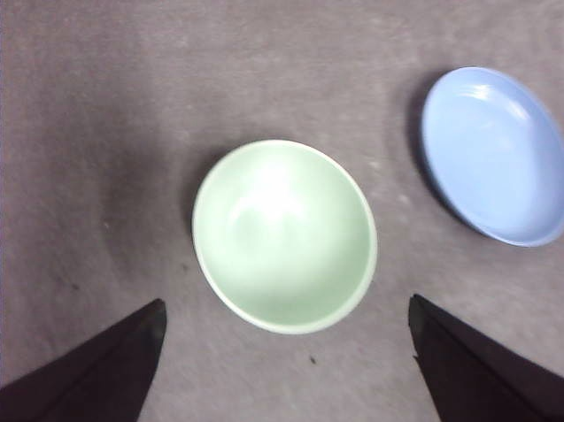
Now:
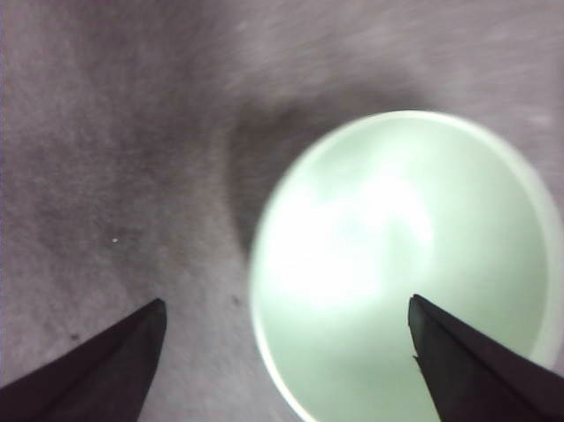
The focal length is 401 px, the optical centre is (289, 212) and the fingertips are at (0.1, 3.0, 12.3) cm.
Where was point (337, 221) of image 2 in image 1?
[245, 213]
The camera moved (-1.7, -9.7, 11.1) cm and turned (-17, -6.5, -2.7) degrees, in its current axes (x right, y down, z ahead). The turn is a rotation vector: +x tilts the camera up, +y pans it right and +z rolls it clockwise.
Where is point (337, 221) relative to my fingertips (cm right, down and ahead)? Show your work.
Same point in image 1: (245, 213)
Lens distortion: small
Corrected for the turn = (245, 213) rotated by (17, 6.5, 2.7) degrees = (293, 90)
Shift in y = 90 - 221 = -131 px
Pixels from centre = 90 - 212 = -122 px
Depth = (focal length * move down - pixels from centre * move ahead) / shift = (401 * (-9.7) - (-122) * 11.1) / (-131) = (-3889.7 - (-1354.2)) / (-131) = -2535.5 / (-131) = 19.4 cm
Right of the camera = (x - centre x) * depth / focal length = (337 - 289) * 19.4 / 401 = 2.3 cm
Down from the camera = (y - centre y) * depth / focal length = (221 - 212) * 19.4 / 401 = 0.4 cm
From the fingertips = (right, down, depth) - fingertips = (2.3, 0.4, 19.4) - (0.1, 3.0, 12.3) = (2.2, -2.6, 7.1) cm
Between the fingers? no
